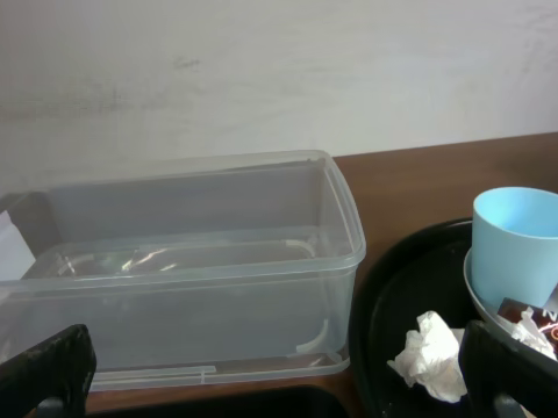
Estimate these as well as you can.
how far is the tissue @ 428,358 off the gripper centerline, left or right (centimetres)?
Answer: 9.6 centimetres to the right.
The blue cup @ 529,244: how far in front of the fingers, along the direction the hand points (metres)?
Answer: 0.158 metres from the fingertips.
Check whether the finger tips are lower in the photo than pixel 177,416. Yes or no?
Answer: No.
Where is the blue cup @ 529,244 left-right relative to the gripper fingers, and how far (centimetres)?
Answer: Looks like 17.8 centimetres to the right.
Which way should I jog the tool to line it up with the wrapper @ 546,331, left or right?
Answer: Going by the photo, right.
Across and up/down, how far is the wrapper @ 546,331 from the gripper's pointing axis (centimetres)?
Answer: Move the gripper 19.0 centimetres to the right and 12.2 centimetres down.
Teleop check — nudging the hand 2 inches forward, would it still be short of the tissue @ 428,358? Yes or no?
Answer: Yes
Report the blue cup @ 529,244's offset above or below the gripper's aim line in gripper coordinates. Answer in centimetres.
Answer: The gripper should go 6.7 centimetres down.
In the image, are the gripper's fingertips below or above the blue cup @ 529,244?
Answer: The gripper's fingertips appear below the blue cup @ 529,244 in the image.
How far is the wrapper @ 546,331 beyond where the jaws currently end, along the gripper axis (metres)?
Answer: 0.129 metres along the approach axis.
